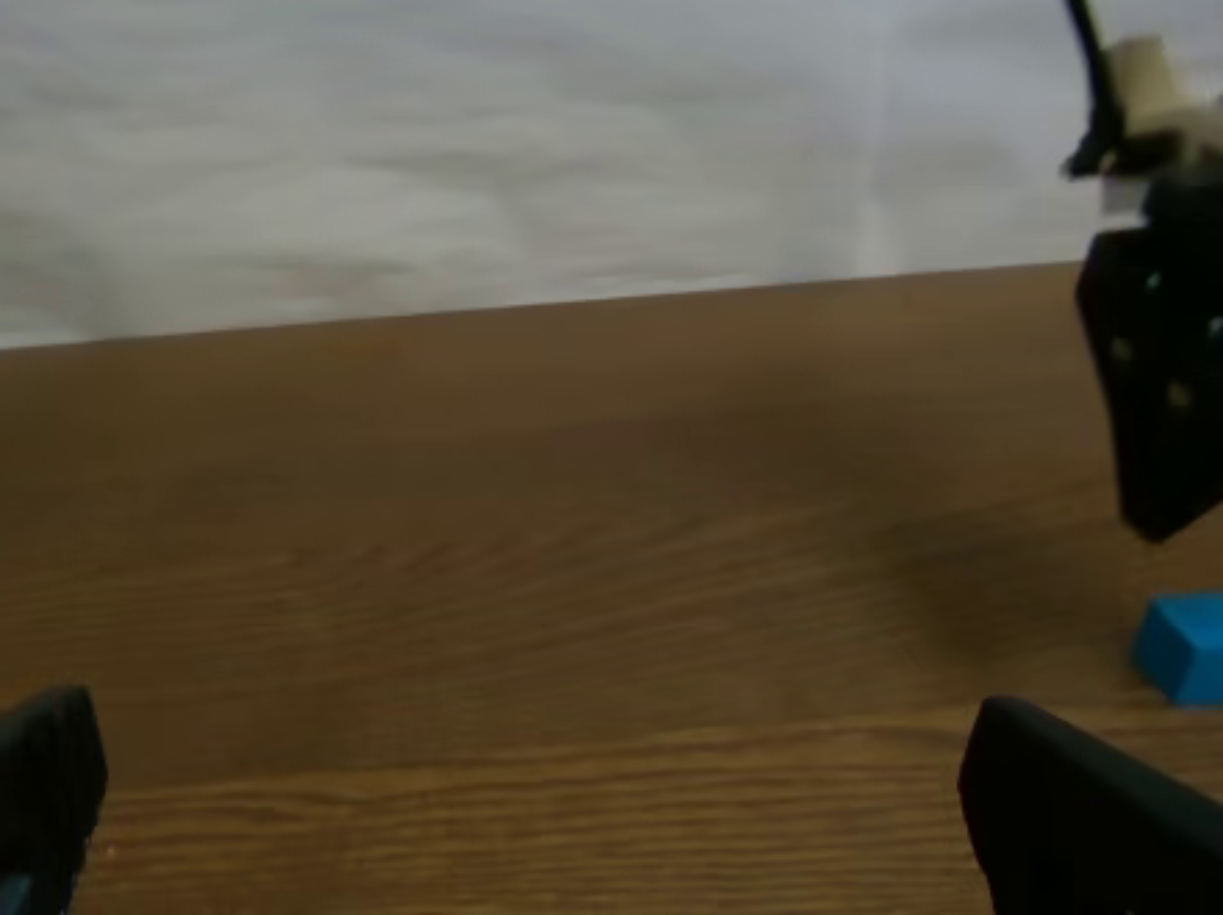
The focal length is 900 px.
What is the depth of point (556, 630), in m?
0.354
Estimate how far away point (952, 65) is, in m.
0.576
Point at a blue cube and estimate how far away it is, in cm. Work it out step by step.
Location: (1202, 650)
Edges: (1203, 594), (1203, 705)
Span in pixels = 705 - 594 = 111 px
Real span: about 3.7 cm
Distance from the camera = focal length * real span / span in pixels = 900 * 3.7 / 111 = 30.0 cm
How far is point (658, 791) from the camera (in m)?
0.288
